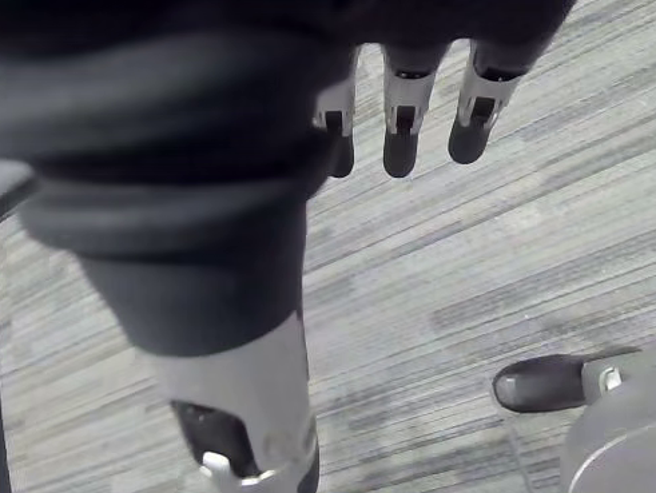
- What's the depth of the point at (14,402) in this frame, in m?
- 0.949 meters
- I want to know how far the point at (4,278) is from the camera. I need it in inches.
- 42.2 inches
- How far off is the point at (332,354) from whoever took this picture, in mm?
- 679 millimeters
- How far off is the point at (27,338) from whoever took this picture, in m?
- 0.985 meters
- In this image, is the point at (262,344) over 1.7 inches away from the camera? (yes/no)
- Yes
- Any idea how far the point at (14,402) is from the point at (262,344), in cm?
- 120.2 centimeters
